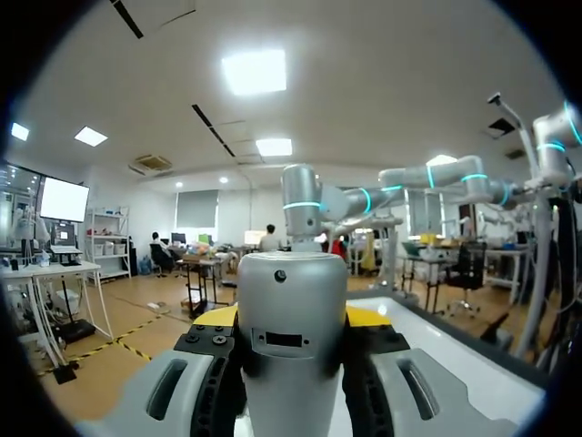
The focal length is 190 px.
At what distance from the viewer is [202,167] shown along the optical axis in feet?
12.964

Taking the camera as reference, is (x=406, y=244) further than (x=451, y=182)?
Yes

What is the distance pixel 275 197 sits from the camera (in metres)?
4.977

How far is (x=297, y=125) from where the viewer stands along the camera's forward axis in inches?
103.09

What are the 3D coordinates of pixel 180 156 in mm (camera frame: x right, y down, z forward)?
(-2294, -1382, 3172)

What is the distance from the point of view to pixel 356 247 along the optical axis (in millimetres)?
4634

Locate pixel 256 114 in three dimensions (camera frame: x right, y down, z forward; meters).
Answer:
(-0.524, -1.504, 2.263)

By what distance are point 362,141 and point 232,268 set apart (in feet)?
11.132

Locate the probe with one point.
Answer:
[291, 309]

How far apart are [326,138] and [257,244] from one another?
9.798 ft

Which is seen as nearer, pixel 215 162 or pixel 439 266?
pixel 439 266

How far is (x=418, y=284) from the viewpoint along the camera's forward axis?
300.2 cm

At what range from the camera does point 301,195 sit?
1.582 feet

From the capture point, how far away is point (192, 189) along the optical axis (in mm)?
4907

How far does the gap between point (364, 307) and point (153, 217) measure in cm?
562.9

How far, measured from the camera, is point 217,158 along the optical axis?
359.1cm

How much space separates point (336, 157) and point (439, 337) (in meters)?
3.912

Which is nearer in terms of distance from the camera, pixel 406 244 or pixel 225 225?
pixel 406 244
